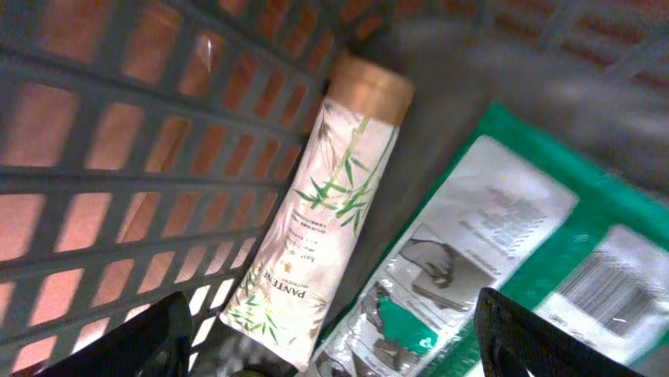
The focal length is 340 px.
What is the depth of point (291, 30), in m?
0.16
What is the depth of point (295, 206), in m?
0.21
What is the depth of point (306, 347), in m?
0.24
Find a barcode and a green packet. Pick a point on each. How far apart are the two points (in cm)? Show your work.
Barcode: at (600, 288), depth ≈ 17.3 cm
Green packet: at (530, 226), depth ≈ 18.3 cm
Offset across the image ≈ 4.4 cm
Depth offset = 18.3 − 17.3 = 1.0 cm
Total distance = √(offset across the image² + depth offset²) = √(4.4² + 1.0²) = 4.5 cm
